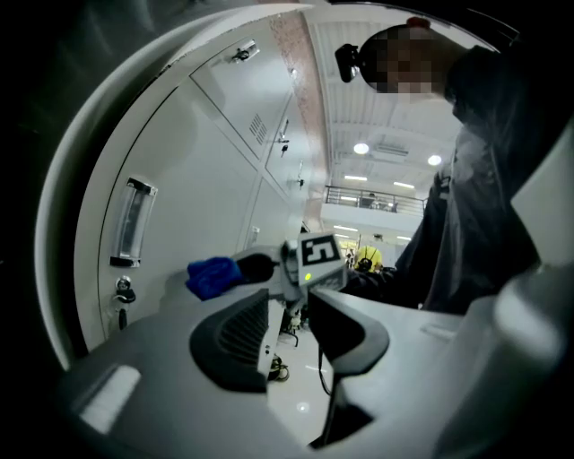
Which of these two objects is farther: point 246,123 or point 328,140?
point 328,140

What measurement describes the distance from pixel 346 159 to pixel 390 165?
5.103 ft

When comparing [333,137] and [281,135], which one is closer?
[281,135]

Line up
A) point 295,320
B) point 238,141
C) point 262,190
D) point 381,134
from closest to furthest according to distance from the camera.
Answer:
1. point 238,141
2. point 262,190
3. point 295,320
4. point 381,134

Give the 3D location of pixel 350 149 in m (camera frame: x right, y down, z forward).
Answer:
(2.019, -2.582, 3.838)

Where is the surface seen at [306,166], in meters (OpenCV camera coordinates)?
(0.106, -0.368, 0.760)

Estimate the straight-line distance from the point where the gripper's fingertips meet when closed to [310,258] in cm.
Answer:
7.1

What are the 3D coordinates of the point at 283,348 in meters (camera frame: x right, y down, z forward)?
(-0.056, 1.466, 1.322)

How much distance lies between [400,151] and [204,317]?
17.409 feet

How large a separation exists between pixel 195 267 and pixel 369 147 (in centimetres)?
502.7

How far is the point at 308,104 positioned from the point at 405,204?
4.936 metres

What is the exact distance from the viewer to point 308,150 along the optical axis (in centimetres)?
76.4

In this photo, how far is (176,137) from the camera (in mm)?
136

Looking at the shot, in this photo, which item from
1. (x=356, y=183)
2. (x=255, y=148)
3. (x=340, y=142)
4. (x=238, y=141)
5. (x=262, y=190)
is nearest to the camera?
(x=238, y=141)

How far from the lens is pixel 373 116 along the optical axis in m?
2.596

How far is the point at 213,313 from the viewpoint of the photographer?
6.6cm

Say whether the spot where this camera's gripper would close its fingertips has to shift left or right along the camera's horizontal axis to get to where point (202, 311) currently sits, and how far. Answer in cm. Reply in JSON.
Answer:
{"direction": "left", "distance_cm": 5.9}

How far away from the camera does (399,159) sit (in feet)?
11.156

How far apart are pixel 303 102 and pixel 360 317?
2.629m

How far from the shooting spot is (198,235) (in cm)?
20.5

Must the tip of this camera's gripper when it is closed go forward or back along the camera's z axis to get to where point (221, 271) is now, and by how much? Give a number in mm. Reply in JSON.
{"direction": "forward", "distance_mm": 59}

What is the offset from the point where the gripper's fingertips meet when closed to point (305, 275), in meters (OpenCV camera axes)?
(0.012, 0.004, 0.048)

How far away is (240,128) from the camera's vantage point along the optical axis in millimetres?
245

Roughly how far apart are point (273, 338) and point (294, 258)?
743mm

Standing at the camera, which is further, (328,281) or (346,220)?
(346,220)

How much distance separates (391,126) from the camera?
8.646 ft

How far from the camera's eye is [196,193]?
0.190m
